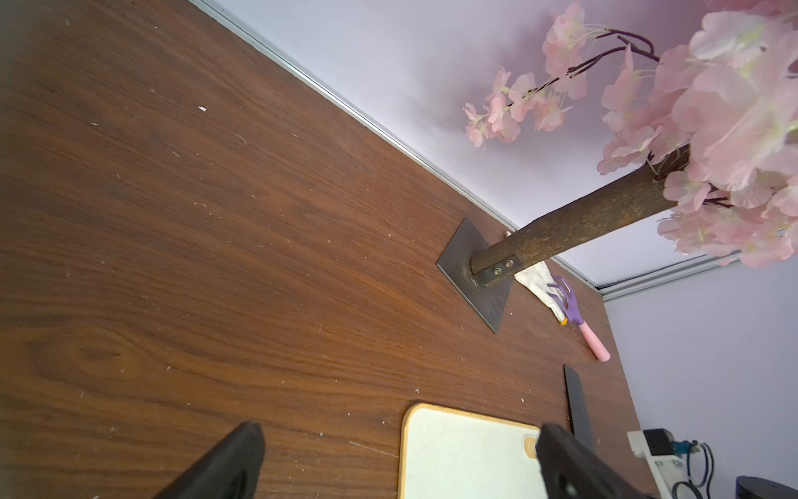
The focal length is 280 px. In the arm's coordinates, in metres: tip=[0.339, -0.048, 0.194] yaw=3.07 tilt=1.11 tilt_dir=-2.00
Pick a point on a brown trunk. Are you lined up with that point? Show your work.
Brown trunk: at (630, 200)
Spot straight below the gripper: (272, 433)
Gap right in the image: about 0.263 m
Gap up in the image: about 0.195 m
Image right, in the arm's axes = (cos(yaw), sin(yaw)) = (cos(3.07), sin(3.07)) = (-0.997, 0.072)
Image up, in the arm's axes = (-sin(yaw), cos(yaw)) = (-0.072, -0.997)
Move = gap right * image right + gap up * image up = 0.263 * (-0.997, 0.072) + 0.195 * (-0.072, -0.997) = (-0.276, -0.175) m
Target = tip + move = (0.339, -0.048) + (-0.276, -0.175) = (0.063, -0.223) m
Length of the move = sqrt((-0.276)^2 + (-0.175)^2) = 0.327 m
Lined up (within 0.02 m)? 0.327 >= 0.02, so no
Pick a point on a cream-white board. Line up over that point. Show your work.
Cream-white board: at (469, 454)
Spot straight below the gripper: (272, 433)
Gap right in the image: about 0.217 m
Gap up in the image: about -0.019 m
Image right, in the arm's axes = (cos(yaw), sin(yaw)) = (cos(3.07), sin(3.07)) = (-0.997, 0.072)
Image up, in the arm's axes = (-sin(yaw), cos(yaw)) = (-0.072, -0.997)
Move = gap right * image right + gap up * image up = 0.217 * (-0.997, 0.072) + (-0.019) * (-0.072, -0.997) = (-0.215, 0.035) m
Target = tip + move = (0.339, -0.048) + (-0.215, 0.035) = (0.124, -0.013) m
Length of the move = sqrt((-0.215)^2 + 0.035^2) = 0.218 m
Lined up before the move (within 0.02 m)? 0.218 >= 0.02, so no
